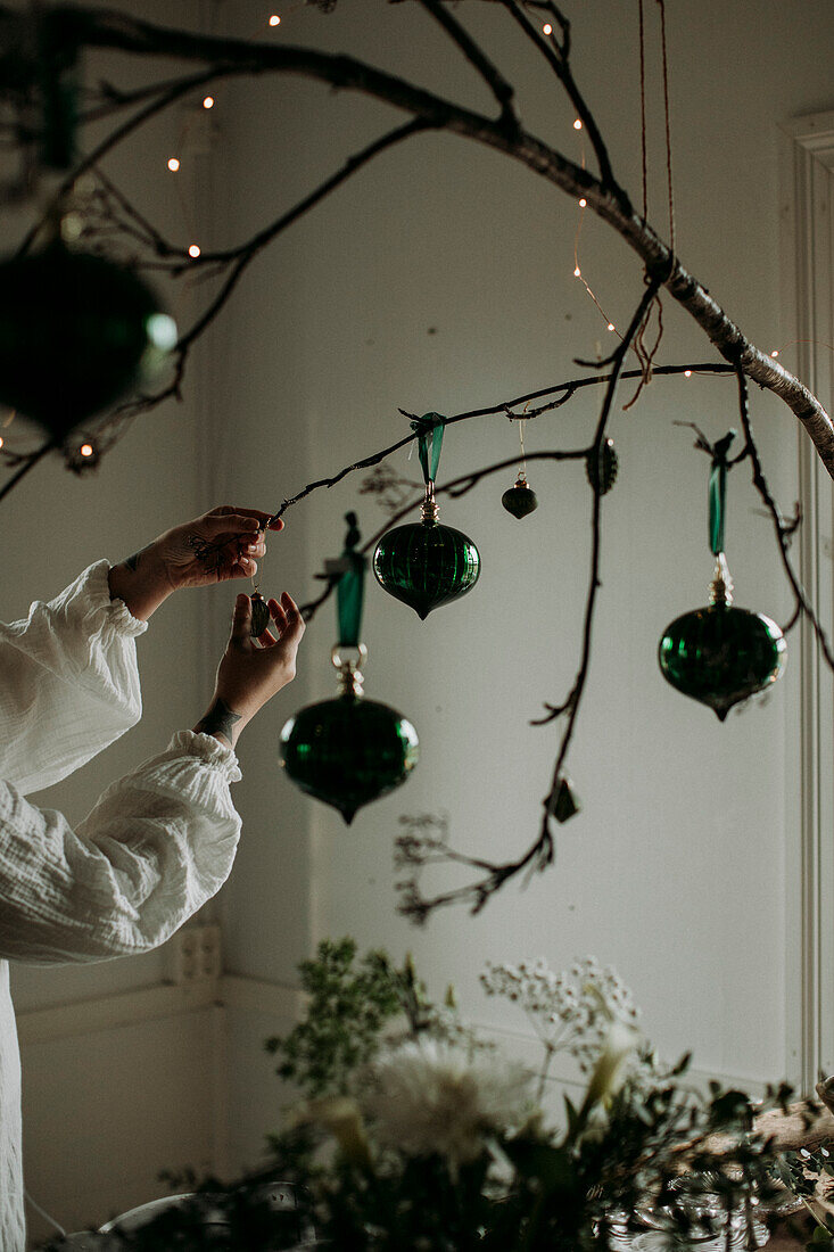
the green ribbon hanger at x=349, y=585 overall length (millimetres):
86
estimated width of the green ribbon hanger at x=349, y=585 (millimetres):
17
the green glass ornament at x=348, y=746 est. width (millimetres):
94
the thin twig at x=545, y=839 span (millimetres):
407
